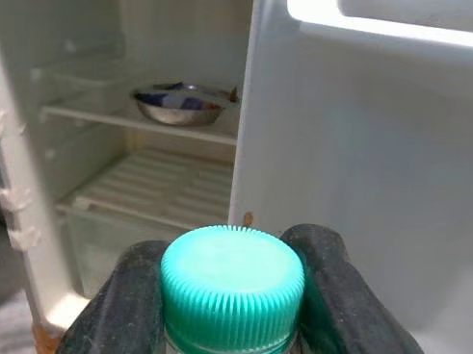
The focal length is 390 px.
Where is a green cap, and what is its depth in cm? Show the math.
Location: (232, 279)
Opposite edges: (164, 299), (301, 299)
Apparent span = 301 − 164 = 137 px
Physical span ≈ 2.6 cm
Depth = focal length × physical span / apparent span = 390 × 2.6 / 137 = 7.4 cm
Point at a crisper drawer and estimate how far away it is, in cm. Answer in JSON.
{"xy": [99, 236], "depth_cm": 72.9}
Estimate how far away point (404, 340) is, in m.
0.061
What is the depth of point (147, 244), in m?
0.085
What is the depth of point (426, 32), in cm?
17.1
